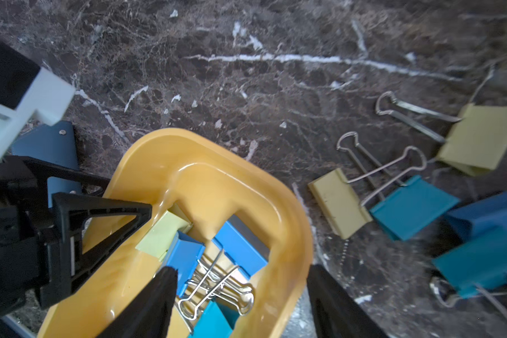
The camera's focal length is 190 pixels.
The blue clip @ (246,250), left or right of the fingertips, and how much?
0.5 cm right
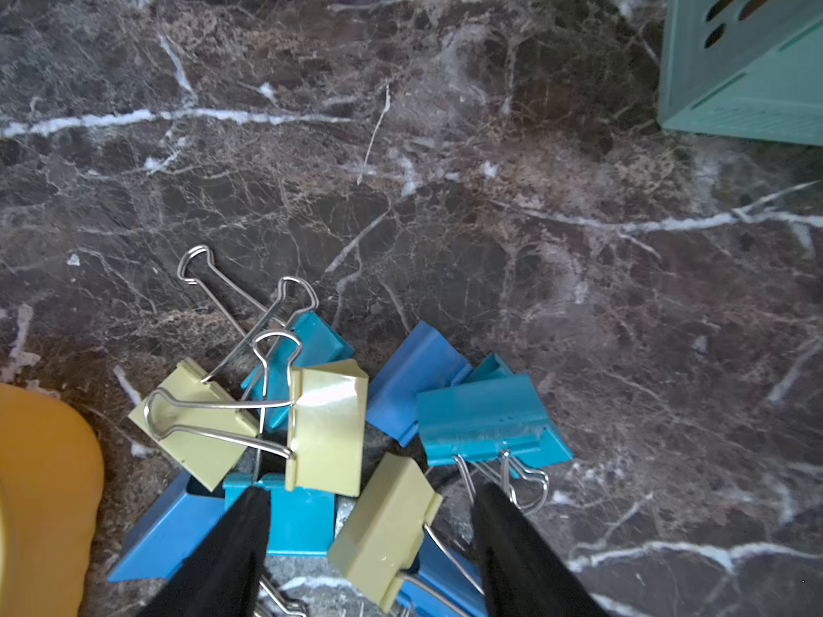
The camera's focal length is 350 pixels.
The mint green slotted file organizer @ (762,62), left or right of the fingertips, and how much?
15.6 cm right
